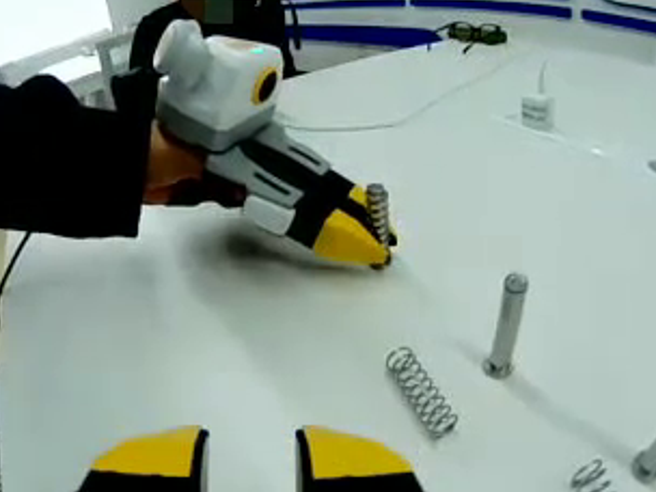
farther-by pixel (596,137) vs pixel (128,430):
24.8 cm.
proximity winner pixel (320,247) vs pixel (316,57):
Pixel (320,247).
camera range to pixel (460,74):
74.1 cm.
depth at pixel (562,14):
185.3 cm.
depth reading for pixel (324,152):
49.9 cm.
